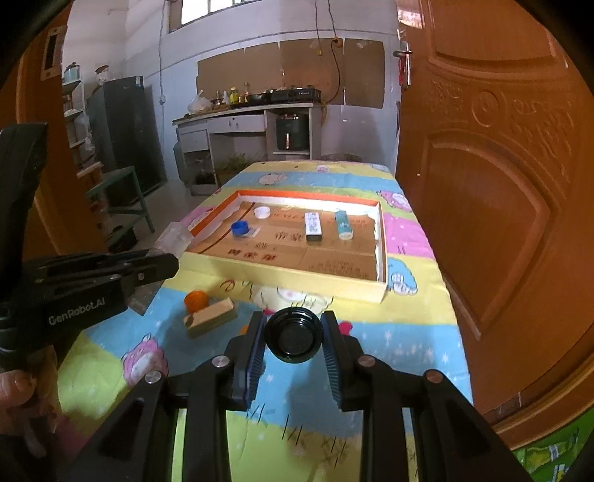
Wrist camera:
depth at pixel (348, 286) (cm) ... 25.2
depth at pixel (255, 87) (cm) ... 164.8
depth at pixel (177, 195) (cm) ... 206.5
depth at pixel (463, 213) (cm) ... 47.1
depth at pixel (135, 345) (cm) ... 21.3
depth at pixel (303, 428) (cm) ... 15.4
